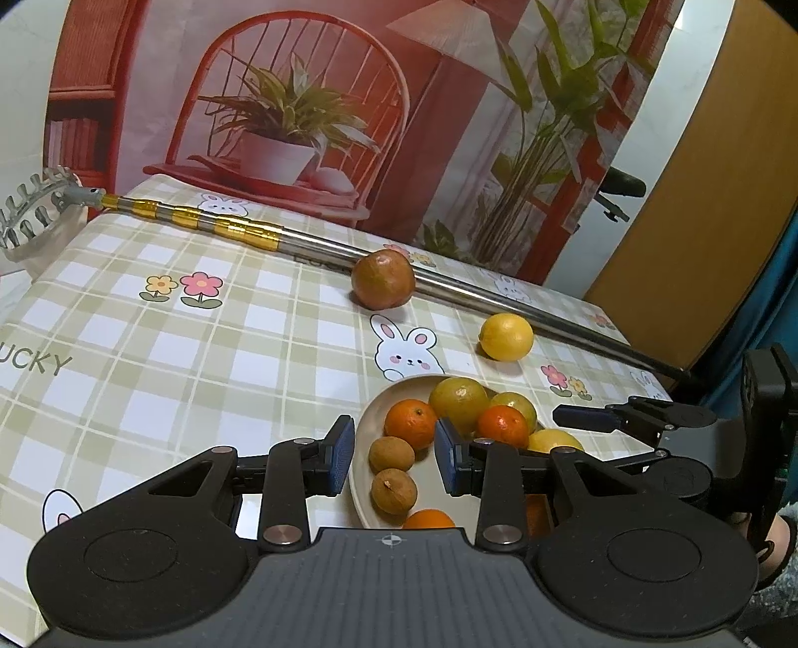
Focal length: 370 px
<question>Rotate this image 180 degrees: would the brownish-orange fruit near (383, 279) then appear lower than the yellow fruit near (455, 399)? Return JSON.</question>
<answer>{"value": "yes"}</answer>
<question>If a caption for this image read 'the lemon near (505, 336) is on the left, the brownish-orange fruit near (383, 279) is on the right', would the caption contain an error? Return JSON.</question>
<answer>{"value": "yes"}</answer>
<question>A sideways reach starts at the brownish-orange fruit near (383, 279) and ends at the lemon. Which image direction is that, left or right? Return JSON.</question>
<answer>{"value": "right"}</answer>
